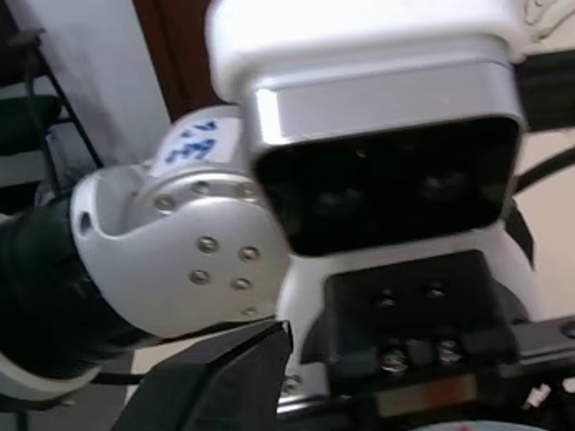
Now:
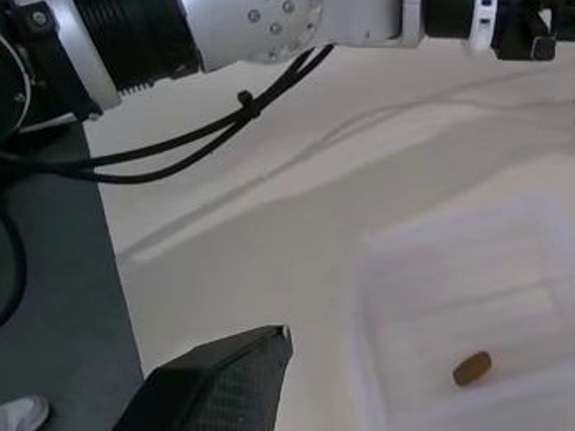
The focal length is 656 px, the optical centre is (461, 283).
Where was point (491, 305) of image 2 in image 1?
out of view
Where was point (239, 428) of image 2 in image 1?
on the gripper
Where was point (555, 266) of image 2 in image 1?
out of view
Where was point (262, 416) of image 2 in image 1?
on the gripper
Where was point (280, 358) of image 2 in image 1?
on the gripper
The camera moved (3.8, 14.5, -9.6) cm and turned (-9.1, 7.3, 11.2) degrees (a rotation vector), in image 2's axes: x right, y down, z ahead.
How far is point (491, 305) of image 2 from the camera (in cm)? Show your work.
Match in image 1: out of view, so can't triangulate
Estimated depth ≈ 30.8 cm
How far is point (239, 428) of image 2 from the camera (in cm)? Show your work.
Match in image 1: it moves with the camera, so can't triangulate
Estimated depth ≈ 8.1 cm
